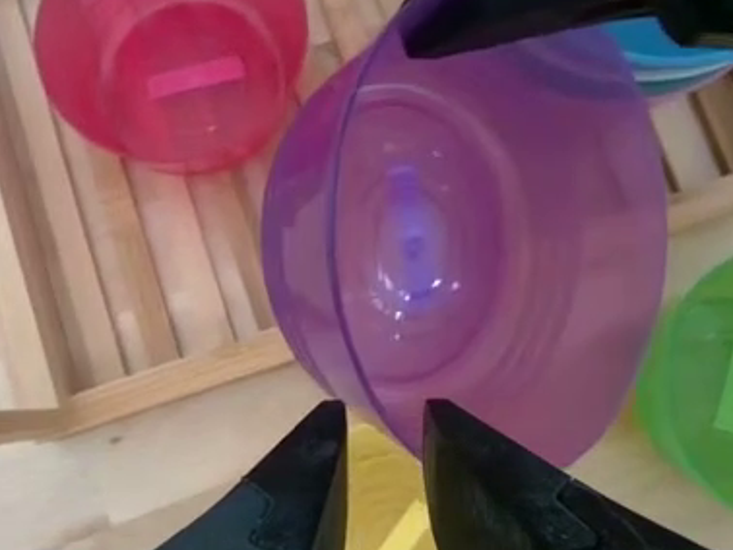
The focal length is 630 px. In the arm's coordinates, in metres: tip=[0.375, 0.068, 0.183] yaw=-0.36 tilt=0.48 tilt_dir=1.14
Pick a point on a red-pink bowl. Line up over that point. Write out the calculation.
Red-pink bowl: at (167, 59)
Spot straight below the gripper: (377, 431)
Offset right in the image: about -0.086 m
Offset up in the image: about 0.179 m
Image right, in the arm's axes = (cos(yaw), sin(yaw)) = (cos(-0.36), sin(-0.36)) = (0.936, -0.352)
Image up, in the arm's axes = (-sin(yaw), cos(yaw)) = (0.352, 0.936)
Move = offset right * image right + offset up * image up = -0.086 * (0.936, -0.352) + 0.179 * (0.352, 0.936) = (-0.017, 0.198) m
New position = tip + move = (0.375, 0.068) + (-0.017, 0.198) = (0.358, 0.266) m
Distance to move = sqrt((-0.017)^2 + 0.198^2) = 0.199 m
Already lined up (within 0.02 m)? 0.199 >= 0.02, so no
